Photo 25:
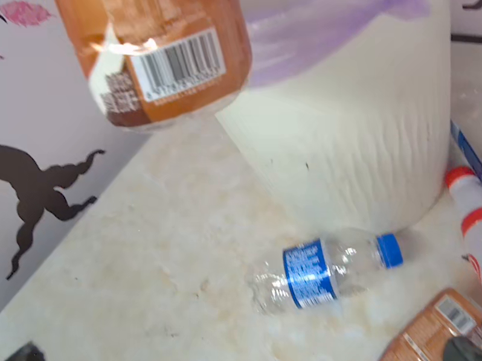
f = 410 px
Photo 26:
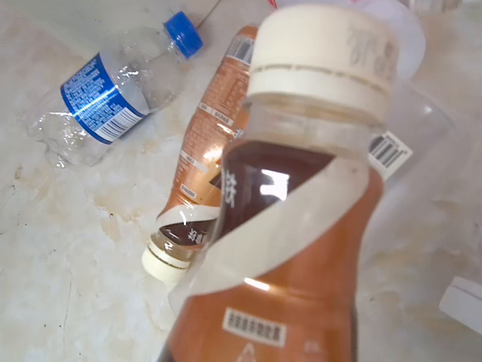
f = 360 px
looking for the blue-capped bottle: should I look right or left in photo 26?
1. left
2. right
1. left
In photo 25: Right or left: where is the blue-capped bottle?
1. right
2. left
1. right
